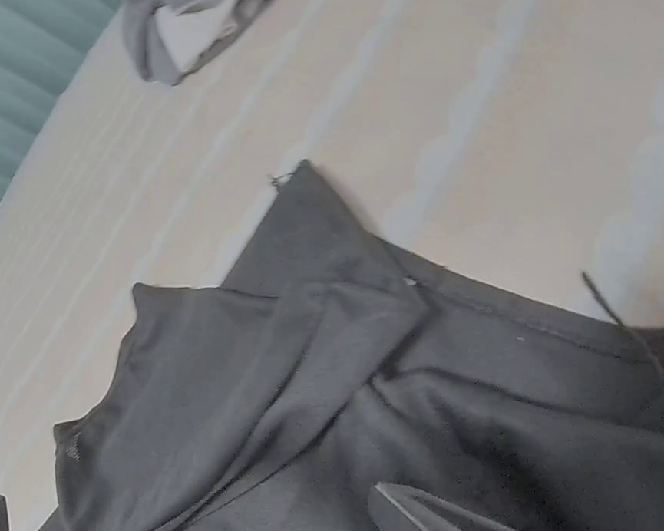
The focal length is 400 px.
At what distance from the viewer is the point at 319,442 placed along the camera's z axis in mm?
138

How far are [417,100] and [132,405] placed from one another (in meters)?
0.222

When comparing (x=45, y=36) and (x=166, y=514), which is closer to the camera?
(x=166, y=514)

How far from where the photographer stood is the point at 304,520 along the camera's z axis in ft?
0.419

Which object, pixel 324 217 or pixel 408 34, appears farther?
pixel 408 34

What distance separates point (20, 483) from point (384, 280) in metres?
0.354

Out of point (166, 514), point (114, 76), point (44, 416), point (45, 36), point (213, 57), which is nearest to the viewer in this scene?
point (166, 514)

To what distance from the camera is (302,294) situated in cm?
14.5

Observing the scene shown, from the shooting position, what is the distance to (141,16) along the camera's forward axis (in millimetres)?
359

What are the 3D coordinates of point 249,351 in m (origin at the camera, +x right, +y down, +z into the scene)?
(-0.035, 0.038, 0.172)

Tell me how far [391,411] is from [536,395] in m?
0.044

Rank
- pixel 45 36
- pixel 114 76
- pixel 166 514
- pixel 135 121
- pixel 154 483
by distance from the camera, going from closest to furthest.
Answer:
pixel 166 514
pixel 154 483
pixel 135 121
pixel 114 76
pixel 45 36

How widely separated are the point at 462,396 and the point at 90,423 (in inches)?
8.33

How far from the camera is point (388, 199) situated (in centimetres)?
17.8

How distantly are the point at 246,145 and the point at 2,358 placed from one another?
44.3cm

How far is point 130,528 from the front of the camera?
0.142 m

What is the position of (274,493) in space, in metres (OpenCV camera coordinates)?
(-0.017, 0.087, 0.140)

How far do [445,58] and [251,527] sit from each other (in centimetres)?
22.5

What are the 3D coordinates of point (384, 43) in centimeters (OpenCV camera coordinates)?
(3.6, -12.2, 21.8)

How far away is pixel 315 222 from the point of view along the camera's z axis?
176 mm

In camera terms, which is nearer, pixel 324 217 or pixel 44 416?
pixel 324 217

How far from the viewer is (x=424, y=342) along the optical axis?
0.142m

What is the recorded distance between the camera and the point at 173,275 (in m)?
0.239
